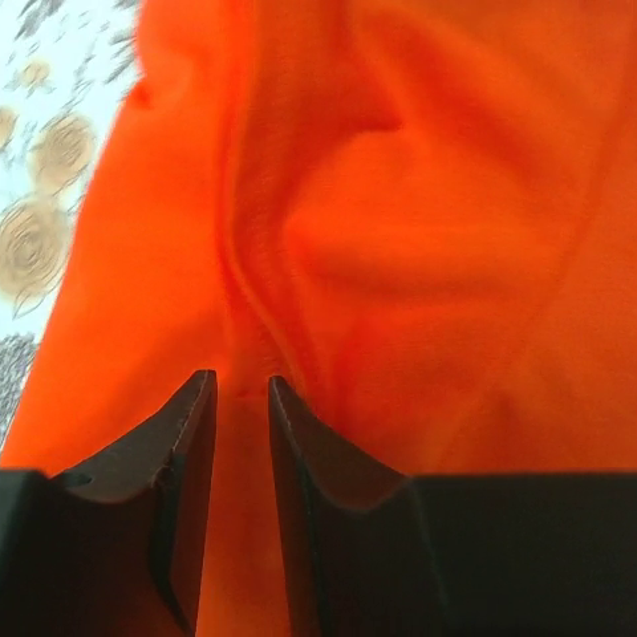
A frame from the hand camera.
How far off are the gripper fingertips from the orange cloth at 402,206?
about 6.7 cm
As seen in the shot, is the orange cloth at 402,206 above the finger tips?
yes
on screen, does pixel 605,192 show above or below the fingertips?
above
